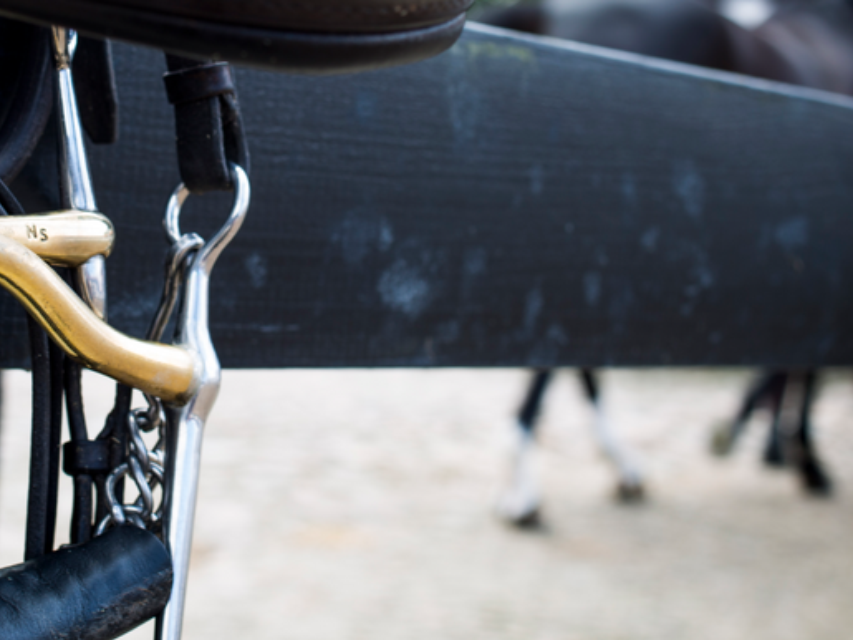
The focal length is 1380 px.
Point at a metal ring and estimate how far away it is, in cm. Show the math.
Pixel: (221, 229)
Edges: (173, 241), (252, 191)
Size in the image = sqrt((252 - 173)^2 + (241 - 191)^2) = 93 px
Real size ≈ 2.8 cm
Distance = focal length * real size / size in the image = 1380 * 2.8 / 93 = 41.5 cm
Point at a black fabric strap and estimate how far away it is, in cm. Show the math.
Pixel: (204, 123)
Edges: (194, 60), (217, 189)
Size in the image = sqrt((217 - 194)^2 + (189 - 60)^2) = 131 px
Real size ≈ 4.0 cm
Distance = focal length * real size / size in the image = 1380 * 4.0 / 131 = 42.1 cm
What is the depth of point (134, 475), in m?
0.393
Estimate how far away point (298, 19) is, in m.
0.325
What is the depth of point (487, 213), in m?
0.625
